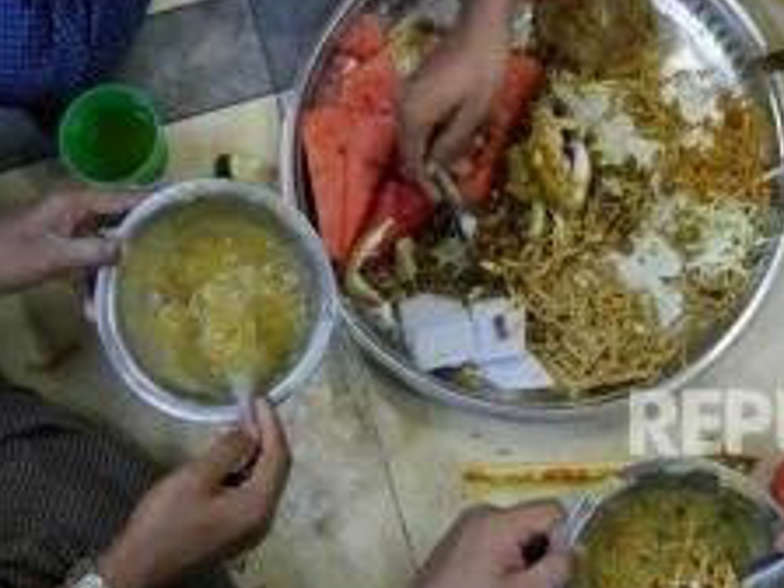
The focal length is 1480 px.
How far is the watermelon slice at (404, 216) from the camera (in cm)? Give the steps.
Edges: (428, 198), (379, 250)
Real size ≈ 9.9 cm
Size in the image = √((428 - 379)² + (250 - 198)²) = 71 px
Distance from the camera = focal length · real size / size in the image = 1480 · 9.9 / 71 = 206.4 cm
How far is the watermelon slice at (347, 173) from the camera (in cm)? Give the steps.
Edges: (314, 106), (344, 260)
Real size ≈ 21.4 cm
Size in the image = √((344 - 314)² + (260 - 106)²) = 157 px
Distance from the camera = focal length · real size / size in the image = 1480 · 21.4 / 157 = 201.7 cm
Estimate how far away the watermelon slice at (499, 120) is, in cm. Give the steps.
Edges: (534, 56), (466, 203)
Real size ≈ 22.5 cm
Size in the image = √((534 - 466)² + (203 - 56)²) = 162 px
Distance from the camera = focal length · real size / size in the image = 1480 · 22.5 / 162 = 205.6 cm
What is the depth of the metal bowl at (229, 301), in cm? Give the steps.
Edges: (92, 301), (337, 301)
Real size ≈ 28.6 cm
Size in the image = 337 - 92 = 245 px
Distance from the camera = focal length · real size / size in the image = 1480 · 28.6 / 245 = 172.8 cm
